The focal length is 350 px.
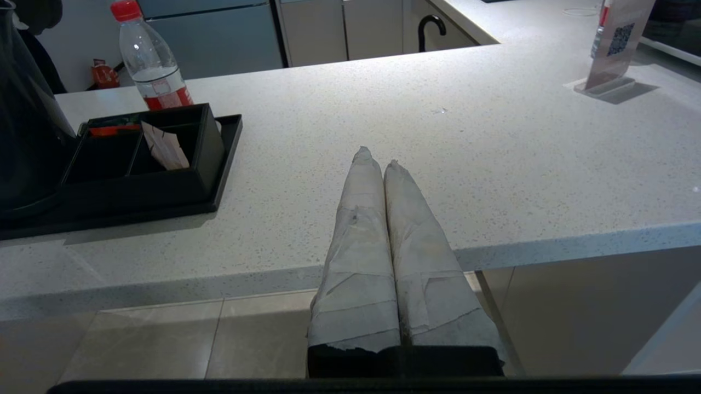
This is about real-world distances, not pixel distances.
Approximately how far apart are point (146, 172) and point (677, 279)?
2.211 feet

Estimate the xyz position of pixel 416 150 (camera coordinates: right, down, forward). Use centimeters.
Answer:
(8.9, -6.5, 47.4)

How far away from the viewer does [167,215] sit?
16.70 inches

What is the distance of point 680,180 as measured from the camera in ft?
1.25

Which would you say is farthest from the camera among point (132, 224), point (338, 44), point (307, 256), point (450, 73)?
point (338, 44)

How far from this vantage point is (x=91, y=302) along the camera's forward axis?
0.37m

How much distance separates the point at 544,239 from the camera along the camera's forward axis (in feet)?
1.11

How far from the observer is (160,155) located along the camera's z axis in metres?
0.43

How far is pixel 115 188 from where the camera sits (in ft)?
1.31

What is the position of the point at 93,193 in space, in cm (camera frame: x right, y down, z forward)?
(-29.8, -0.6, 40.1)

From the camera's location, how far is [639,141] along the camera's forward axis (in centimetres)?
43.9

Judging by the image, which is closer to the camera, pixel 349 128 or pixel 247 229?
pixel 247 229

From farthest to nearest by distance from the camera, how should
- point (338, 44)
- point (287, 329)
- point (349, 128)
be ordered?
1. point (338, 44)
2. point (287, 329)
3. point (349, 128)

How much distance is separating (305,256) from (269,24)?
1.72m

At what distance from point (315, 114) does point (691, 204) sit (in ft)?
1.62

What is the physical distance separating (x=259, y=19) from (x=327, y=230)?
1.70m

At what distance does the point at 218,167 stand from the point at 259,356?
0.90 meters

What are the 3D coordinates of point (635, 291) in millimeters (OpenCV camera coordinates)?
(411, 134, 498)

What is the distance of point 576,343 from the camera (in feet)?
2.23

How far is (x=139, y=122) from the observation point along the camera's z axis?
461mm

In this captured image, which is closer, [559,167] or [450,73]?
[559,167]

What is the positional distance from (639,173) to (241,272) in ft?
1.49

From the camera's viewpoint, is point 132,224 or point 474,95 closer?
point 132,224
